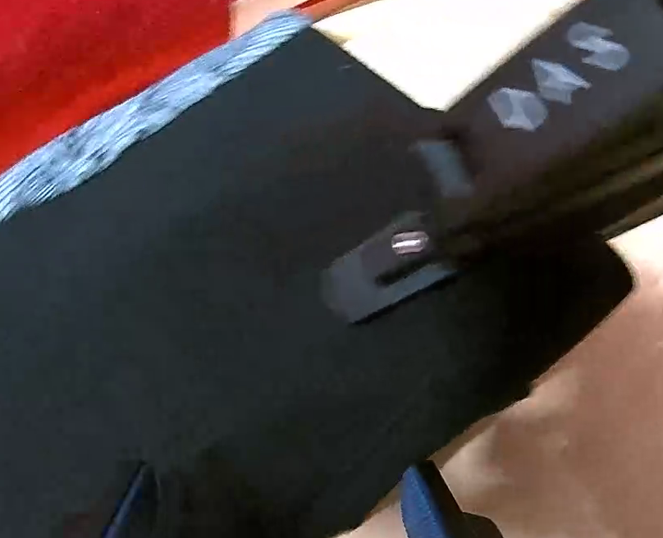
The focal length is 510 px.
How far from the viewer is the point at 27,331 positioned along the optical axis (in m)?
0.151

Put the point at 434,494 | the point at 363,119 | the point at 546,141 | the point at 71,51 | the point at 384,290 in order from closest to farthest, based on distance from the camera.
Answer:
the point at 546,141 < the point at 434,494 < the point at 384,290 < the point at 363,119 < the point at 71,51

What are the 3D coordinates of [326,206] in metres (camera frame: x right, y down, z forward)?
(-0.002, -0.020, 0.164)

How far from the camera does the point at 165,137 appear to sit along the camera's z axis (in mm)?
188

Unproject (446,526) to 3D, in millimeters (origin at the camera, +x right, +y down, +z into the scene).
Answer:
(23, 48, 85)

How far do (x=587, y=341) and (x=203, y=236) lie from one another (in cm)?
17.2

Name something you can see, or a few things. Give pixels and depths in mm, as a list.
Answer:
- cream sheet [642,435]: 188 mm
- dark pants [150,335]: 149 mm

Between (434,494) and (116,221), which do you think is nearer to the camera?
(434,494)

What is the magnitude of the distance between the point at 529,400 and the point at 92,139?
8.54 inches

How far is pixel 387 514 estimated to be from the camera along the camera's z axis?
17.8cm

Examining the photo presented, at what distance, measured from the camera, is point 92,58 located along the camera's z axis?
0.245 meters

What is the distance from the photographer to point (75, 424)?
136mm

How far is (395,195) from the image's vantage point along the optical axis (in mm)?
164

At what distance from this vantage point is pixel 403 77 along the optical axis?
11.51 inches

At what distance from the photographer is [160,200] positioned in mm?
173

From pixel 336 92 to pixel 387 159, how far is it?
38 millimetres

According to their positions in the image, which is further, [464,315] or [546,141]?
[464,315]

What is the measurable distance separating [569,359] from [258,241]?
0.479 feet
